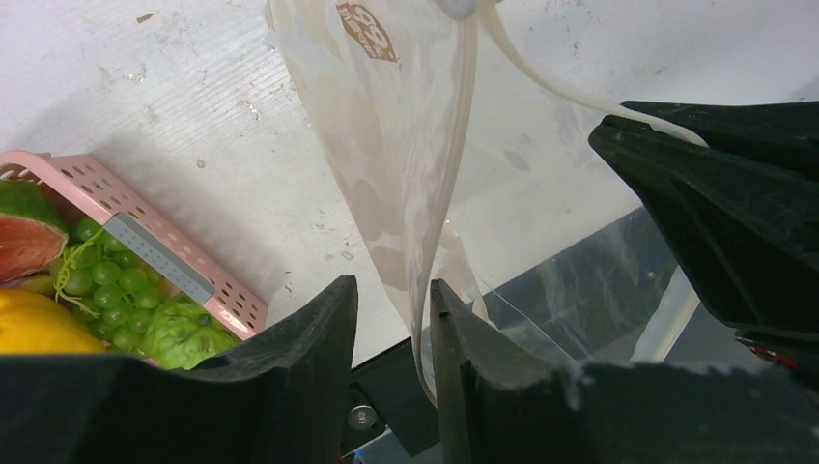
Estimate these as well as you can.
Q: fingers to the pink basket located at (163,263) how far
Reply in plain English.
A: The gap is 20.4 centimetres.
